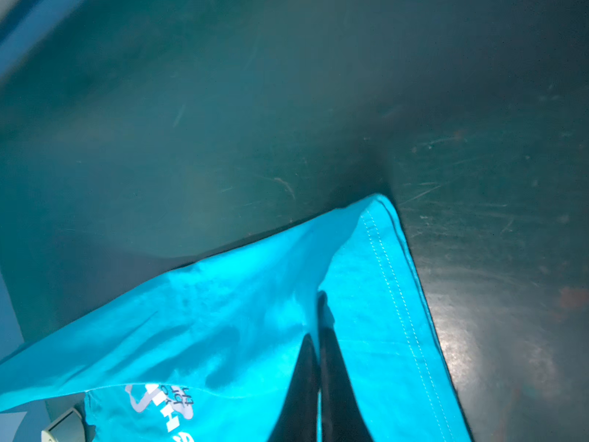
Is the point at [392, 293] more distant from the camera than 7.6 cm?
A. Yes B. No
A.
I need to know: is the point at [96, 282] nearer the camera than the point at [523, 327] is?
A. Yes B. No
B.
Need depth of the point at [225, 183] from the camera.
A. 44.4 cm B. 21.4 cm
B.
Which has more distance from the camera: the point at [134, 224] or the point at [544, 359]?
A. the point at [134, 224] B. the point at [544, 359]
A.
